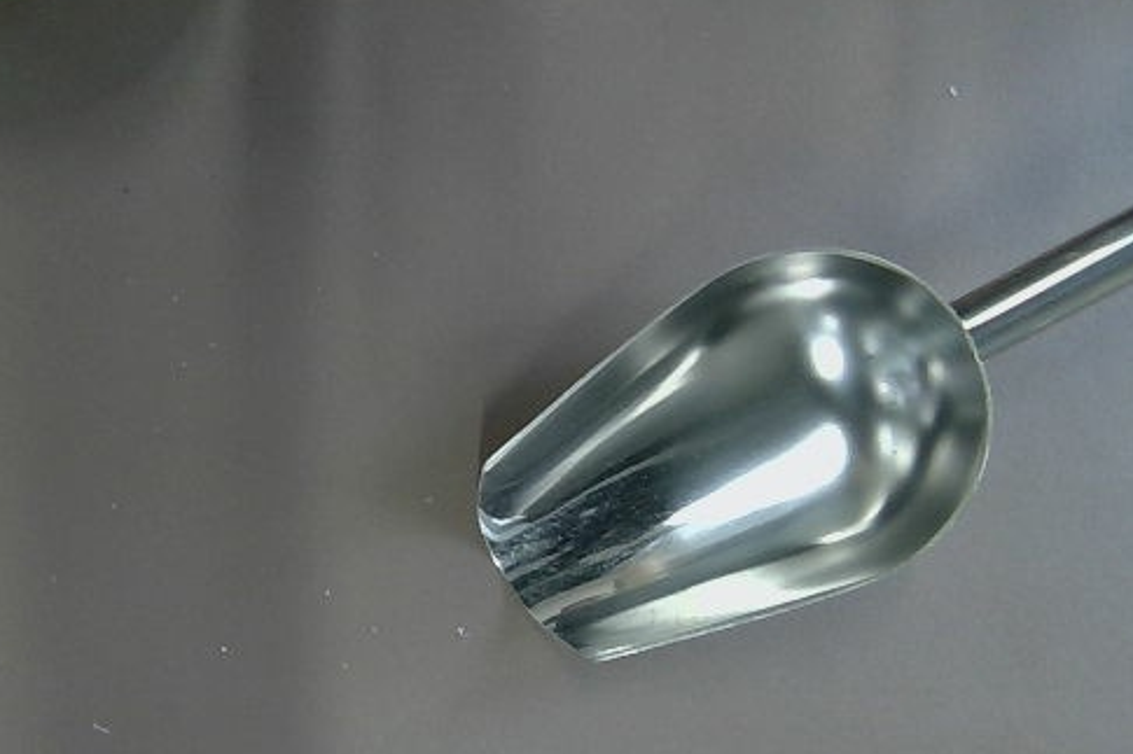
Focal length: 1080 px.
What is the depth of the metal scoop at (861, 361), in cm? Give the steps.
Physical size ≈ 8.5 cm
Endpoints: (826, 254), (922, 544)
Apparent size = √((922 − 826)² + (544 − 254)²) = 305 px
Distance from the camera = focal length × physical size ÷ apparent size = 1080 × 8.5 ÷ 305 = 30.1 cm
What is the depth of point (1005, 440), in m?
0.339
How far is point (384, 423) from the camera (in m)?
0.336
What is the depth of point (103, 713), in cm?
34.3
